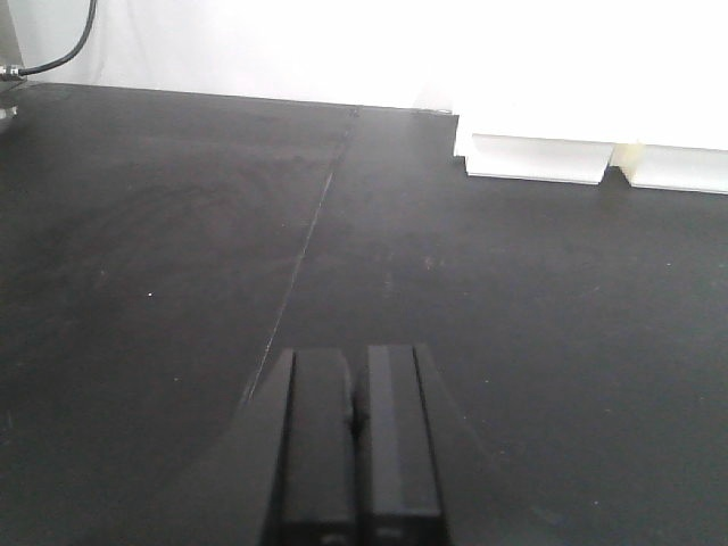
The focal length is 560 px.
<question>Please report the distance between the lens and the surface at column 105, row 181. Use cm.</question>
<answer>53.3 cm</answer>
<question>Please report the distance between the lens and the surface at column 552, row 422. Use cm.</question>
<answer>30.3 cm</answer>
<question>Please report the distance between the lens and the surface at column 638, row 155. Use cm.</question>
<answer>53.4 cm</answer>
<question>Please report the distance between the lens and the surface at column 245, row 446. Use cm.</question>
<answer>7.9 cm</answer>
